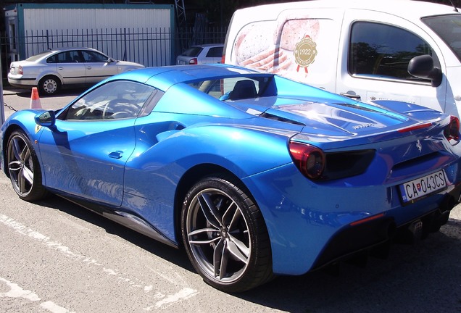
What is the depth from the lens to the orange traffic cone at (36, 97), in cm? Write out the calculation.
Opposite edges: (35, 87), (35, 109)
True size across the view: about 36.8 cm
Size in pixels = 109 - 87 = 22 px
Focal length: about 580 px
Distance = focal length * true size / size in pixels = 580 * 36.8 / 22 = 970.2 cm
